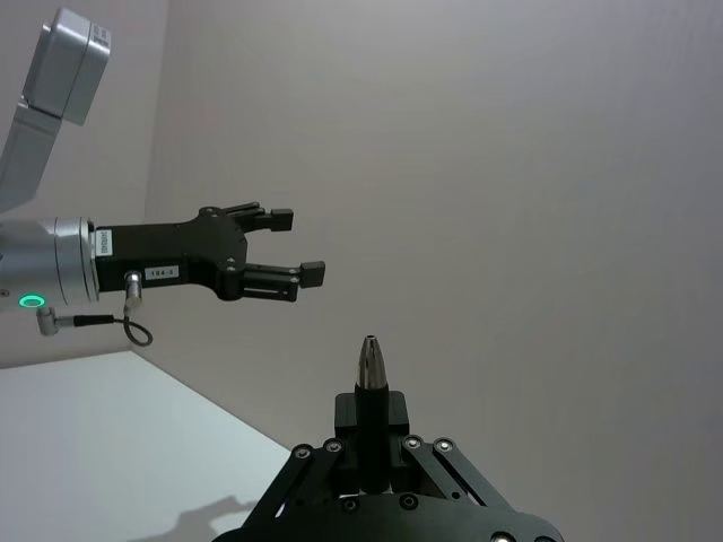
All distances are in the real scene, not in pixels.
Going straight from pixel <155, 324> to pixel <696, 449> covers 0.818 m.
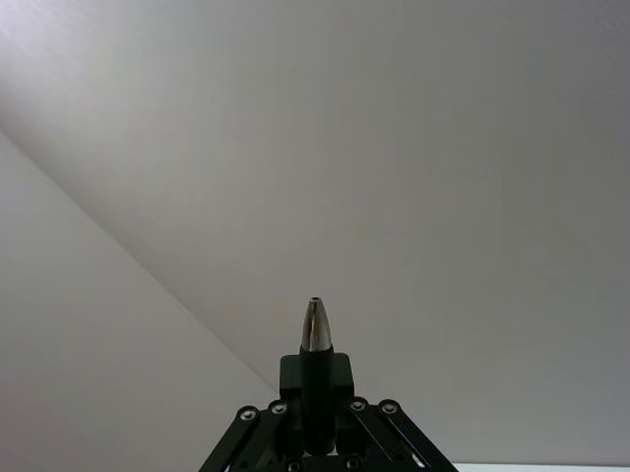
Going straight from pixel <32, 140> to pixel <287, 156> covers 0.590 m.
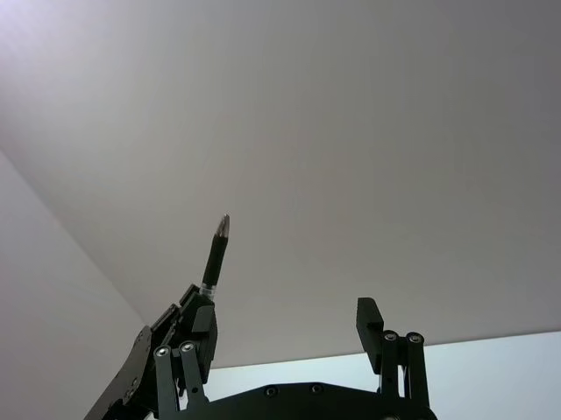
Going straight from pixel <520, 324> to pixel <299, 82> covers 0.363 m.
